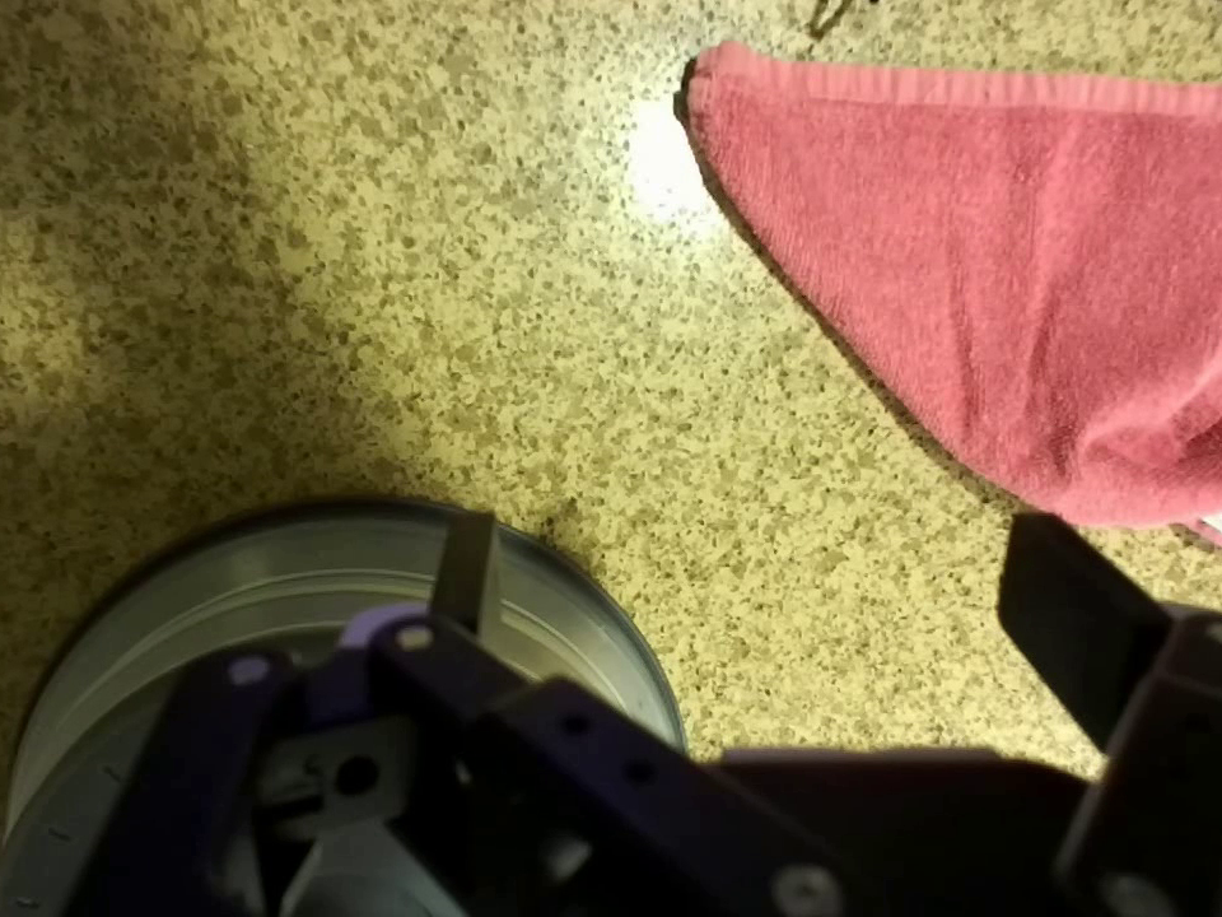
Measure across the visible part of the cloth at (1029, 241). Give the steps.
Actual size ~ 15.7 cm
Edges: (1010, 491), (1042, 75)
Size in the image = sqrt((1042 - 1010)**2 + (491 - 75)**2) = 417 px
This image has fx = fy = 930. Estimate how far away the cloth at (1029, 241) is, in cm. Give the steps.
Depth = focal length * actual size / size in the image = 930 * 15.7 / 417 = 35.0 cm
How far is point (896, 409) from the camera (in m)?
0.37
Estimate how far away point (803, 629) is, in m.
0.38
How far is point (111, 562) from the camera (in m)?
0.34
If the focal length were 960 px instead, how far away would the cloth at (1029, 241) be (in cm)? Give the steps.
Depth = focal length * actual size / size in the image = 960 * 15.7 / 417 = 36.1 cm
